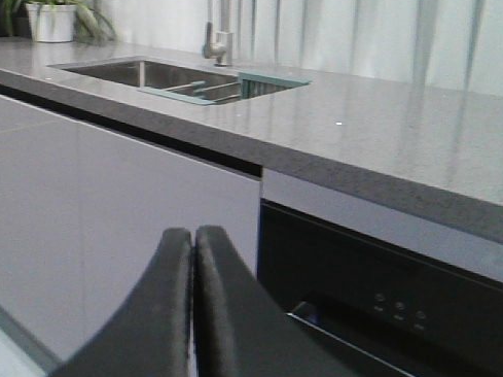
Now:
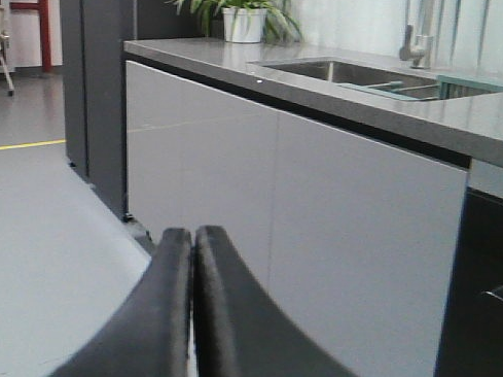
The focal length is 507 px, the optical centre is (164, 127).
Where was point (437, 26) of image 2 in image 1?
[237, 21]
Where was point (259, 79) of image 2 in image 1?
[54, 86]
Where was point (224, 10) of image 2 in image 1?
[27, 6]
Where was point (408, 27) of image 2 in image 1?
[208, 24]
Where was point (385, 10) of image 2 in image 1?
[190, 6]
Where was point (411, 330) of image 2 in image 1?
hidden
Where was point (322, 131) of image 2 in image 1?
[121, 143]
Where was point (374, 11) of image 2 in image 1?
[181, 7]
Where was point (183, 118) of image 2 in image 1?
out of view
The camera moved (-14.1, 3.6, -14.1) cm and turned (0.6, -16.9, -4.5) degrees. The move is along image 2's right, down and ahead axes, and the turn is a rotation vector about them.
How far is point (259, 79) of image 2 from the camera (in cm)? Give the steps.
In image 1: (54, 86)
Lens distortion: small
Without the rotation = (54, 86) rotated by (-0.6, 16.9, 4.5) degrees = (208, 90)
Parallax in x = 208 - 259 = -51 px
Pixels from centre = 208 - 164 = 44 px
Depth = (focal length × move right - pixels from centre × move ahead) / parallax = (507 × (-14.1) - 44 × (-14.1)) / (-51) = (-7148.7 - (-620.4)) / (-51) = -6528.3 / (-51) = 128.0 cm
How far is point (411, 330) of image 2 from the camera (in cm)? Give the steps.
In image 1: hidden, so can't triangulate
Estimated depth ≈ 96.2 cm
